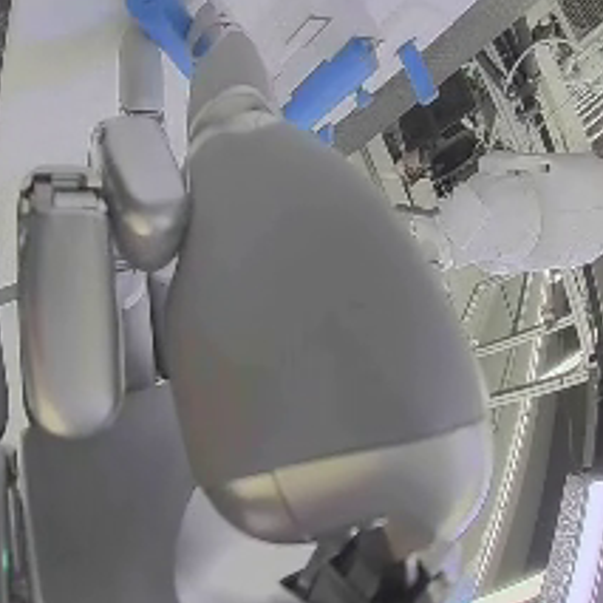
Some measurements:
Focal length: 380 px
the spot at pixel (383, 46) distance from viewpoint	258 mm
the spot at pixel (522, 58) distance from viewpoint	662 mm
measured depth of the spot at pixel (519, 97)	706 mm
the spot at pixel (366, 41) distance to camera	174 mm
